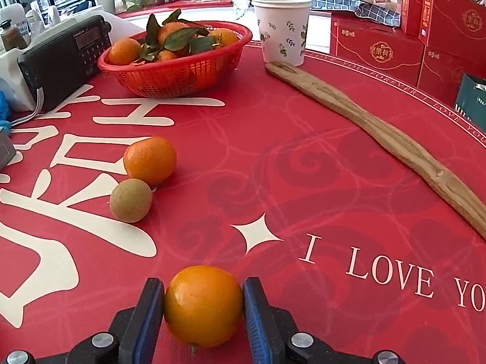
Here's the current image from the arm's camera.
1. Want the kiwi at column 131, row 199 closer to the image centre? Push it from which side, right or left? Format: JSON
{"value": "left"}
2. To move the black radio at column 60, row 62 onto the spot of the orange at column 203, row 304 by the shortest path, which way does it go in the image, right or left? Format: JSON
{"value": "right"}
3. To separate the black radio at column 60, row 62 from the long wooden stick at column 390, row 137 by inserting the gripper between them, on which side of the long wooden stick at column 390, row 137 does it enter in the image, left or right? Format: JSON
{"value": "left"}
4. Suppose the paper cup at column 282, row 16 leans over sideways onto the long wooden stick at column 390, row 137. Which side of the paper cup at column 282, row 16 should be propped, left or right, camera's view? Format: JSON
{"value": "right"}
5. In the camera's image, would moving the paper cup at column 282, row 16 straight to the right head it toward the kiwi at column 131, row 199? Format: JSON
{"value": "no"}
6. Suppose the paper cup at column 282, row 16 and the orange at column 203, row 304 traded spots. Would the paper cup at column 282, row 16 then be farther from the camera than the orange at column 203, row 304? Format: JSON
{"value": "no"}
